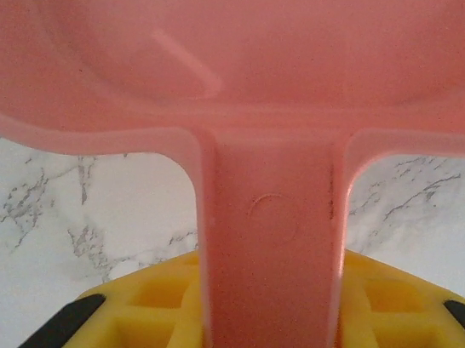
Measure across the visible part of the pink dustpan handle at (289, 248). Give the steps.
Actual size ≈ 2.5 cm
Opposite edges: (200, 246), (342, 250)
Size in the image = √((342 − 200)² + (250 − 246)²) = 142 px
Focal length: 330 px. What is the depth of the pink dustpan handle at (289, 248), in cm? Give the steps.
Depth = focal length × actual size / size in the image = 330 × 2.5 / 142 = 5.8 cm
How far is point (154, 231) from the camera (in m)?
0.132
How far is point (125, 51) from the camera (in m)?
0.091
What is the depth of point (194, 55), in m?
0.091
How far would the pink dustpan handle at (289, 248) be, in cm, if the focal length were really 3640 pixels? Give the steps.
Depth = focal length × actual size / size in the image = 3640 × 2.5 / 142 = 64.1 cm
